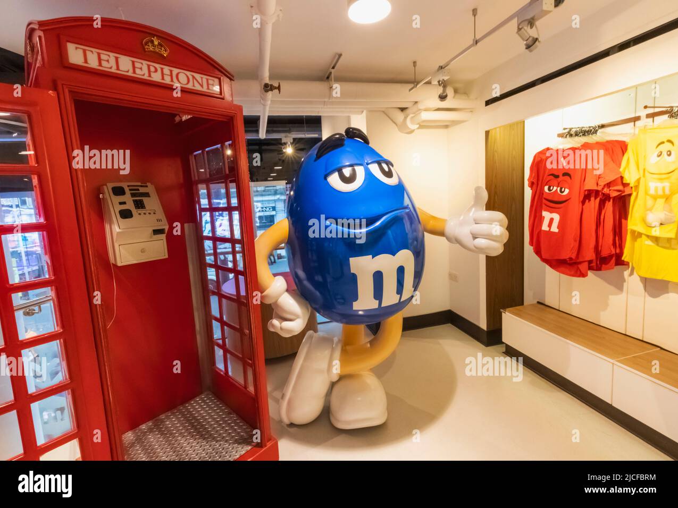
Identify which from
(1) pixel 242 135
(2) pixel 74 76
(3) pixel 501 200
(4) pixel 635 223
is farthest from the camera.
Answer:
(3) pixel 501 200

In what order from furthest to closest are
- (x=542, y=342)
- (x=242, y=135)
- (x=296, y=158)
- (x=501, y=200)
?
1. (x=296, y=158)
2. (x=501, y=200)
3. (x=542, y=342)
4. (x=242, y=135)

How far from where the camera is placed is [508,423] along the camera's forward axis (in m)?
2.85

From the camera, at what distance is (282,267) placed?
7.54 m

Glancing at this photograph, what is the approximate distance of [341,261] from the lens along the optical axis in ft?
7.16

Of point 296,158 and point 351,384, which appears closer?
point 351,384

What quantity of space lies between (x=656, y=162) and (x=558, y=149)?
0.80 m

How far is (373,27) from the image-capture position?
2.67 metres

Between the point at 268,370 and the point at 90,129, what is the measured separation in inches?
113

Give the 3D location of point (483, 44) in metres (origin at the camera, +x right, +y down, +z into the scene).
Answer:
(1.32, -1.91, 3.09)

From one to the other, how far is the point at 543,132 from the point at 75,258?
4.44 m

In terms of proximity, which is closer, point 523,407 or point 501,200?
point 523,407

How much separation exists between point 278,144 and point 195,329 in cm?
511

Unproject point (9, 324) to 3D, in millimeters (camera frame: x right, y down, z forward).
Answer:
(-1428, 305, 1460)

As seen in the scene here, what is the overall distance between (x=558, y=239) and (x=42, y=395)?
391cm

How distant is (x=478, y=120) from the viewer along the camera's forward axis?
13.0 ft

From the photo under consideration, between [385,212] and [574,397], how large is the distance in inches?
104

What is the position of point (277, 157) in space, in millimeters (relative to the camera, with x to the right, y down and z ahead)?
(-1301, -2035, 7121)

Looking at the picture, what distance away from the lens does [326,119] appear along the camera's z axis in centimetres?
475

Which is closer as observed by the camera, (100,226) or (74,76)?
(74,76)

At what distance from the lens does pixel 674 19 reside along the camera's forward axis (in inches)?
86.3

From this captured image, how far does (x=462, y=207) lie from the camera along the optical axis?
4372 millimetres
